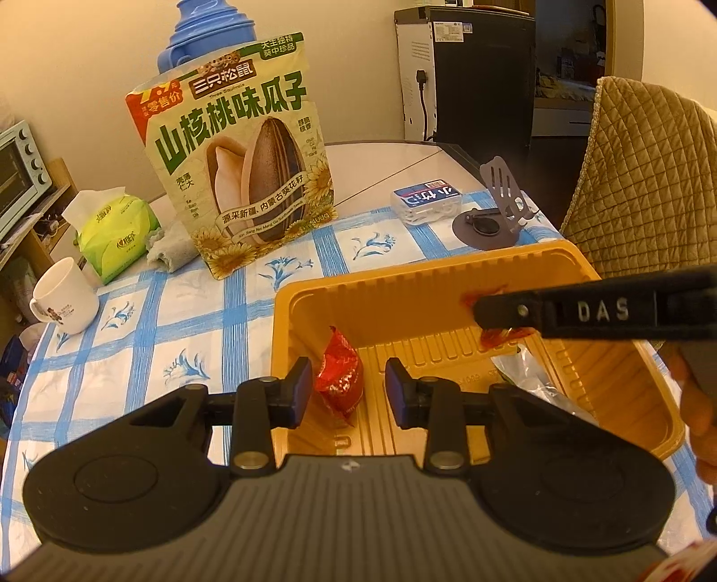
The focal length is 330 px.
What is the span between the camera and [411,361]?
280 millimetres

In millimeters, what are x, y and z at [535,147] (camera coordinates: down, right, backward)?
(-1161, 1581, -2368)

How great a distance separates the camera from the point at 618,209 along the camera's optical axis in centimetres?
54.8

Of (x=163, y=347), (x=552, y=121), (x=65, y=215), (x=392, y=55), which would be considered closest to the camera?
(x=163, y=347)

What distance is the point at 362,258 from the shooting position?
386 millimetres

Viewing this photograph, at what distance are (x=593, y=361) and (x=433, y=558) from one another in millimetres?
272

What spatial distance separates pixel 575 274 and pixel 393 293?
0.168 meters

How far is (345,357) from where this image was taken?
24.5cm

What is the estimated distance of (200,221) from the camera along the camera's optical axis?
0.331 meters

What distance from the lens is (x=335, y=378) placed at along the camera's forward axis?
0.229m

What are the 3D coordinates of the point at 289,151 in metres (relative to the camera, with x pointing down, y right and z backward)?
(-0.147, -0.068, -0.352)

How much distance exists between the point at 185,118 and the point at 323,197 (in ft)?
0.685

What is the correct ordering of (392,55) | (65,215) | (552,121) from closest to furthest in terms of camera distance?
1. (65,215)
2. (392,55)
3. (552,121)

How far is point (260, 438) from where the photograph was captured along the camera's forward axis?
0.222 feet

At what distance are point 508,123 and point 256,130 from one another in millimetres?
702

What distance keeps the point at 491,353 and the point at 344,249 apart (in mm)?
211

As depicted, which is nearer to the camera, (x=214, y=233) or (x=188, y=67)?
(x=188, y=67)

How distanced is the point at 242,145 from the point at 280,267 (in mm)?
149

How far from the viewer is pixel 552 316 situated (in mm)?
110

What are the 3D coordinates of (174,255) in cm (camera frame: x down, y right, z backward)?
(-3.6, -23.0, -39.7)

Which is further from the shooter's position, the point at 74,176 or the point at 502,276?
the point at 74,176

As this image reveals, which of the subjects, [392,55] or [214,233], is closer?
[214,233]

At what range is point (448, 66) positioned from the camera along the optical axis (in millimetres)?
627
